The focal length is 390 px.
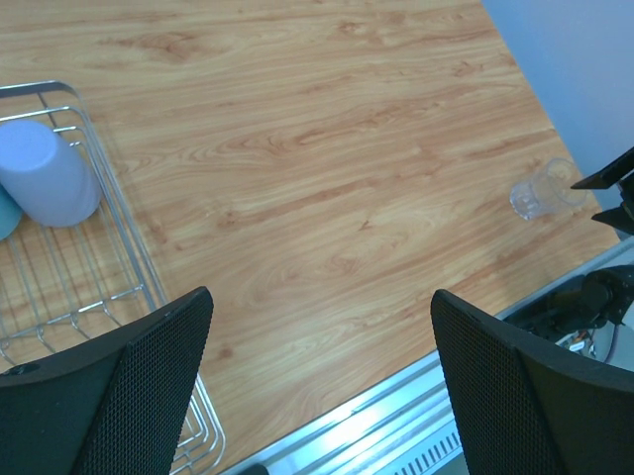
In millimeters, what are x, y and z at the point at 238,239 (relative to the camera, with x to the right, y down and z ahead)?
(-112, 0, 506)

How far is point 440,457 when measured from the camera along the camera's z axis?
0.500 metres

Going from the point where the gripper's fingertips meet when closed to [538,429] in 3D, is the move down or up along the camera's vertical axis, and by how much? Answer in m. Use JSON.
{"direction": "down", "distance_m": 0.017}

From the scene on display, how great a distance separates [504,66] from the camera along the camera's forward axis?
2.599 ft

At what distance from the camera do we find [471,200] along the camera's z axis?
65.4 cm

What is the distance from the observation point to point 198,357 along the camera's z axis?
0.133 meters

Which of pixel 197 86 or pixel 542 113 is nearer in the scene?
pixel 197 86

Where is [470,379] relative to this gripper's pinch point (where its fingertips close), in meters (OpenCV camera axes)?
(0.043, 0.019, -0.040)

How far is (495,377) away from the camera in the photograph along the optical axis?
93mm

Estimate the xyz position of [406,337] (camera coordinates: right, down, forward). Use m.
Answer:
(0.116, 0.137, 0.540)

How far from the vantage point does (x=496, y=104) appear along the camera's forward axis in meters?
0.749

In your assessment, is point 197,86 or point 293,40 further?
point 293,40

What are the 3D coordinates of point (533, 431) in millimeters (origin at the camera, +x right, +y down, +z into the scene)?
(42, 38, 76)

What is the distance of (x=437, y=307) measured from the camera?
5.49 inches

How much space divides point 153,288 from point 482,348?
43.0 centimetres

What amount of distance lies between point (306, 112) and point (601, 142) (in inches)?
23.59

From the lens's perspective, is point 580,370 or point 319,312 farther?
point 319,312

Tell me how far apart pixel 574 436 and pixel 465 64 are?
82.0 cm

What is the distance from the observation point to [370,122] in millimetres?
635

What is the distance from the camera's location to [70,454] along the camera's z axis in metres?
0.067

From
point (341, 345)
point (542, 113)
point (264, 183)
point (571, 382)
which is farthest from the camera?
point (542, 113)

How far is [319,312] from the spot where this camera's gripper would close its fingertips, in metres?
0.370

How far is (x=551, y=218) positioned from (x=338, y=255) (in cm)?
43.2

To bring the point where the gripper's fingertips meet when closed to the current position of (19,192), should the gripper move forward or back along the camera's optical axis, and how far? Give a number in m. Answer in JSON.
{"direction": "forward", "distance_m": 0.201}

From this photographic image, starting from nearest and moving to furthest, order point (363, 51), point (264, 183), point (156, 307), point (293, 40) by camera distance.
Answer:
point (156, 307), point (264, 183), point (293, 40), point (363, 51)

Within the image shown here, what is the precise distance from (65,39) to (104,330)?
39.4 centimetres

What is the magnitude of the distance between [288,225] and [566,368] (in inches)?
18.65
